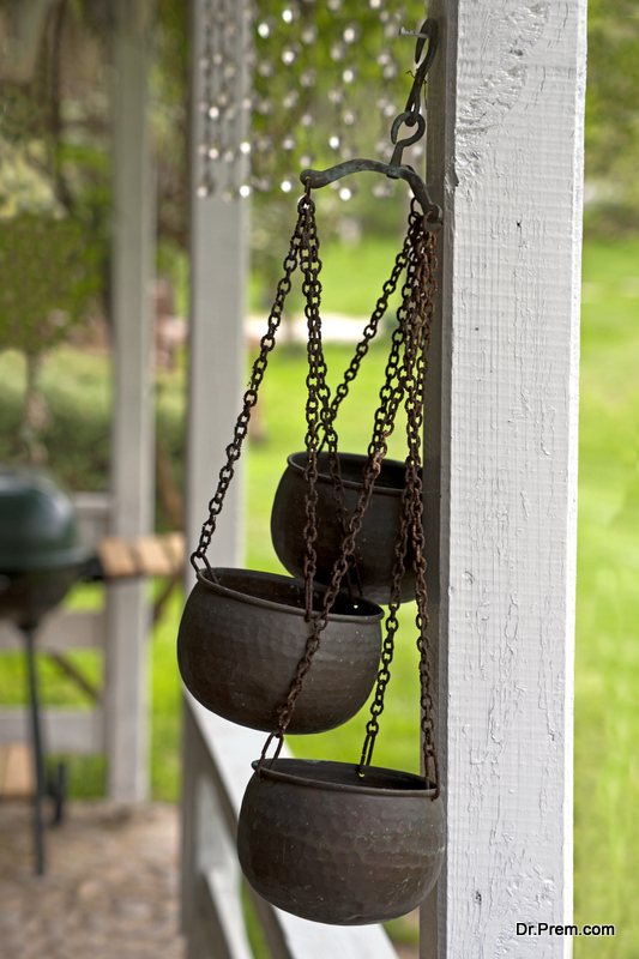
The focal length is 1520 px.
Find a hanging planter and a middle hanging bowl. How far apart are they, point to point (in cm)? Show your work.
Hanging planter: at (330, 625), depth ~ 110.1 cm
Middle hanging bowl: at (269, 651), depth ~ 109.4 cm
Offset across the image ~ 4.8 cm
Depth offset = 110.1 - 109.4 = 0.7 cm
Total distance = sqrt(offset across the image**2 + depth offset**2) = sqrt(4.8**2 + 0.7**2) = 4.9 cm
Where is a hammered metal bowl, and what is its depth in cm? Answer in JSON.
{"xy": [341, 840], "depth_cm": 106.5}
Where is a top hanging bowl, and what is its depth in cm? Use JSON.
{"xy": [331, 525], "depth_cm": 117.6}
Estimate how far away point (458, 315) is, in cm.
110.5
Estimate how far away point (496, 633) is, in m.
1.123
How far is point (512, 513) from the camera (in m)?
1.118
